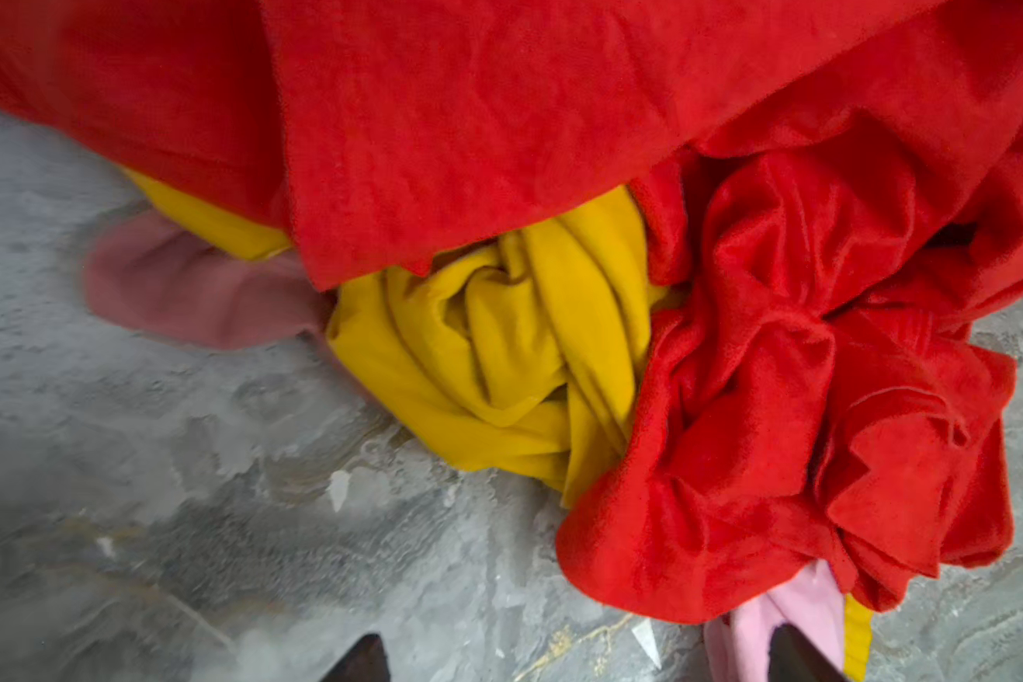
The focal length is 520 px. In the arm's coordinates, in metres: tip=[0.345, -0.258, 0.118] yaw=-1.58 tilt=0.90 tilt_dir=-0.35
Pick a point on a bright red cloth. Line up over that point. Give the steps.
Bright red cloth: at (388, 61)
Going straight down, the gripper lands at: (460, 613)
Error right in the image ≈ -0.046 m
Error up in the image ≈ 0.111 m
Image right, in the arm's axes = (cos(yaw), sin(yaw)) = (cos(-1.58), sin(-1.58)) = (-0.009, -1.000)
Image up, in the arm's axes = (-sin(yaw), cos(yaw)) = (1.000, -0.009)
Move = error right * image right + error up * image up = -0.046 * (-0.009, -1.000) + 0.111 * (1.000, -0.009) = (0.111, 0.045) m
Goal = tip + move = (0.345, -0.258) + (0.111, 0.045) = (0.456, -0.213) m
Length of the move = sqrt(0.111^2 + 0.045^2) = 0.120 m
Lined up already (within 0.02 m)? 0.120 >= 0.02, so no
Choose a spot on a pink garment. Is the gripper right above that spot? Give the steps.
Pink garment: at (166, 284)
Going straight down, the gripper lands at: (460, 613)
Error right in the image ≈ -0.103 m
Error up in the image ≈ 0.092 m
Image right, in the arm's axes = (cos(yaw), sin(yaw)) = (cos(-1.58), sin(-1.58)) = (-0.009, -1.000)
Image up, in the arm's axes = (-sin(yaw), cos(yaw)) = (1.000, -0.009)
Move = error right * image right + error up * image up = -0.103 * (-0.009, -1.000) + 0.092 * (1.000, -0.009) = (0.093, 0.102) m
Goal = tip + move = (0.345, -0.258) + (0.093, 0.102) = (0.438, -0.156) m
Length of the move = sqrt(0.093^2 + 0.102^2) = 0.138 m
Lined up (within 0.02 m)? 0.138 >= 0.02, so no
